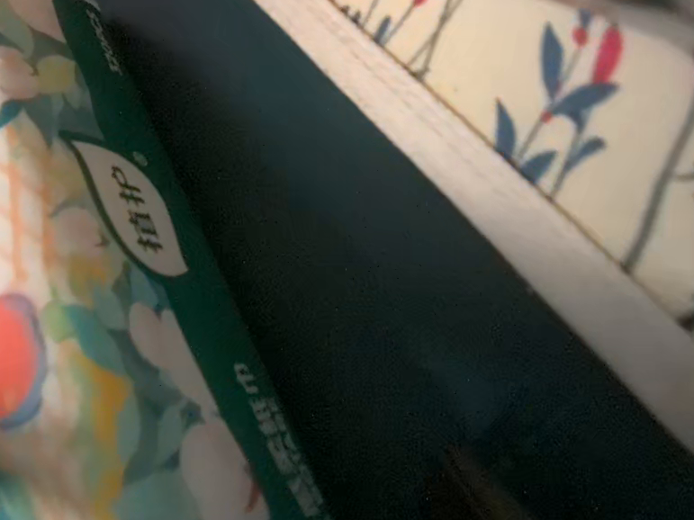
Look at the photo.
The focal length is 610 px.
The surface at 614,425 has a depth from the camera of 4.5 inches.
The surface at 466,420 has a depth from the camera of 4.7 inches.
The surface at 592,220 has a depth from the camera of 4.4 inches.
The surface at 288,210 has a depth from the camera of 5.3 inches.
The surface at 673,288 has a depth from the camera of 4.3 inches.
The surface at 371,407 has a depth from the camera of 4.9 inches.
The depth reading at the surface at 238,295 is 5.4 inches.
